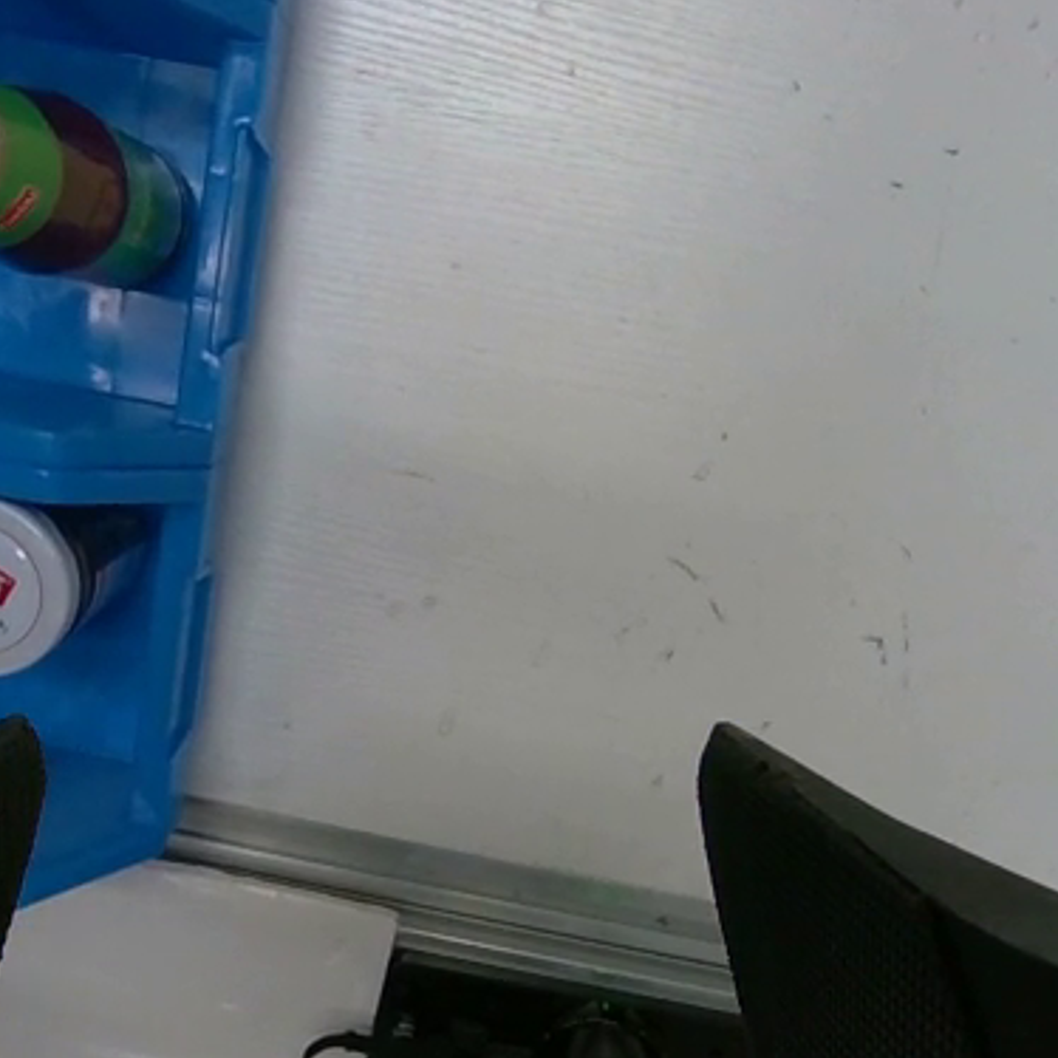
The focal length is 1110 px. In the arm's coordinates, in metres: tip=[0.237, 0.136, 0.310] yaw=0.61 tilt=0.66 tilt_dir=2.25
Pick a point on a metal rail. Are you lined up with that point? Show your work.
Metal rail: at (442, 889)
Going straight down, the gripper lands at: (445, 493)
Offset right in the image: about 0.001 m
Offset up in the image: about -0.174 m
Image right, in the arm's axes = (cos(yaw), sin(yaw)) = (cos(0.61), sin(0.61)) = (0.820, 0.573)
Image up, in the arm's axes = (-sin(yaw), cos(yaw)) = (-0.573, 0.820)
Move = offset right * image right + offset up * image up = 0.001 * (0.820, 0.573) + (-0.174) * (-0.573, 0.820) = (0.101, -0.142) m
Goal = tip + move = (0.237, 0.136) + (0.101, -0.142) = (0.338, -0.006) m
Length of the move = sqrt(0.101^2 + (-0.142)^2) = 0.174 m
Lined up (within 0.02 m)? 0.174 >= 0.02, so no
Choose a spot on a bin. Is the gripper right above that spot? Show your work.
Bin: at (230, 349)
Going straight down, the gripper lands at: (445, 493)
Offset right in the image: about -0.074 m
Offset up in the image: about 0.055 m
Image right, in the arm's axes = (cos(yaw), sin(yaw)) = (cos(0.61), sin(0.61)) = (0.820, 0.573)
Image up, in the arm's axes = (-sin(yaw), cos(yaw)) = (-0.573, 0.820)
Move = offset right * image right + offset up * image up = -0.074 * (0.820, 0.573) + 0.055 * (-0.573, 0.820) = (-0.092, 0.003) m
Goal = tip + move = (0.237, 0.136) + (-0.092, 0.003) = (0.145, 0.139) m
Length of the move = sqrt((-0.092)^2 + 0.003^2) = 0.092 m
Lined up (within 0.02 m)? 0.092 >= 0.02, so no
